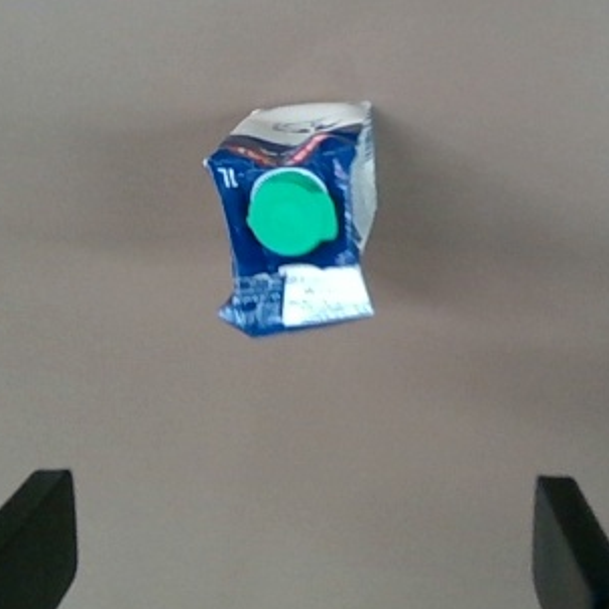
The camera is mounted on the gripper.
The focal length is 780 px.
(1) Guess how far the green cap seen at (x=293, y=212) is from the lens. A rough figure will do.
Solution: About 31 centimeters.
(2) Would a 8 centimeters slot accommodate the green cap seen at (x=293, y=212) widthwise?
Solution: Yes.
